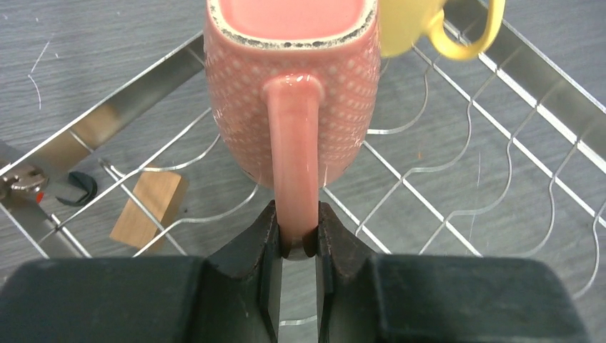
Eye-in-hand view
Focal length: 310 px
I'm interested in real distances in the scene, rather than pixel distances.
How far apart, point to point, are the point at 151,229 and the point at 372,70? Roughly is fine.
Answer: ~16 cm
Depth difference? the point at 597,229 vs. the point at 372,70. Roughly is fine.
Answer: ~15 cm
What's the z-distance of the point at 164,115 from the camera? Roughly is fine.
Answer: ~23 cm
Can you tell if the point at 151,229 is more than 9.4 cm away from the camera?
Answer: yes
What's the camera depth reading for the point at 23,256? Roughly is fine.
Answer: ~20 cm
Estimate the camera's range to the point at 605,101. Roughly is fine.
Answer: ~30 cm
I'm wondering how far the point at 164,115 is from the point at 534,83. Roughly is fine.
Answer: ~27 cm
